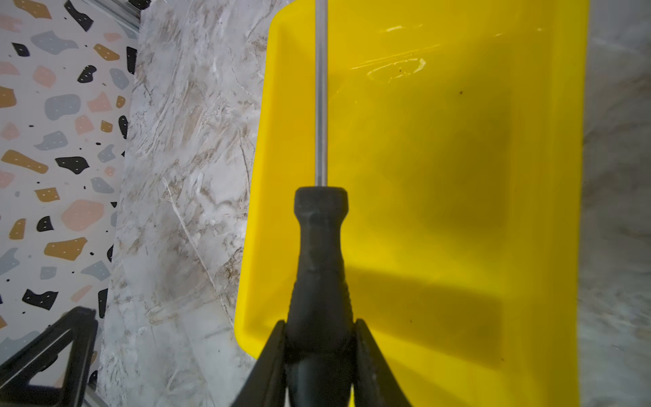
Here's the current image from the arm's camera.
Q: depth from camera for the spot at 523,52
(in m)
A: About 0.151 meters.
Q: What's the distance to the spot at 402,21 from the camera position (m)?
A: It's about 0.164 meters away.
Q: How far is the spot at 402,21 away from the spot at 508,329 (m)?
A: Just about 0.207 meters.
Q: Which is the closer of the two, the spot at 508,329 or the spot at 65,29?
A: Closer: the spot at 508,329
